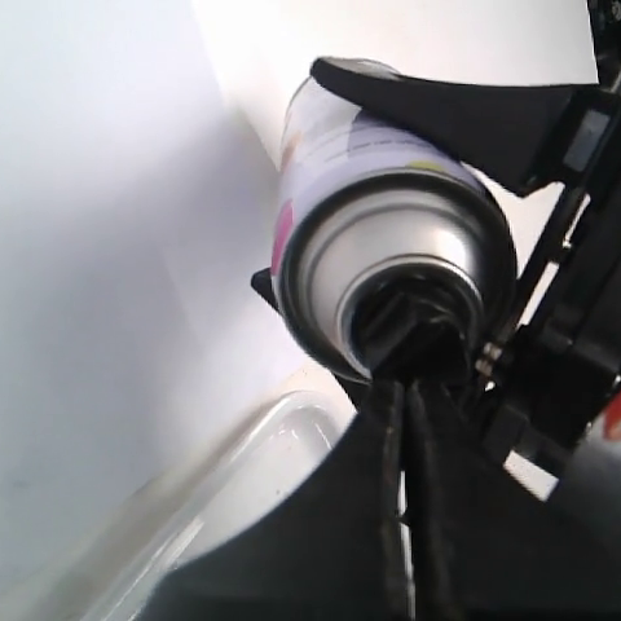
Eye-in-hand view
**Question:** What planar nudge makes the fingers point straight at the nozzle at 405,325?
**Answer:** Just 1 millimeter left and 22 millimeters up.

**Question:** Give the along-axis distance from the fingertip plane to the nozzle at 405,325.
**Answer:** 8 millimeters.

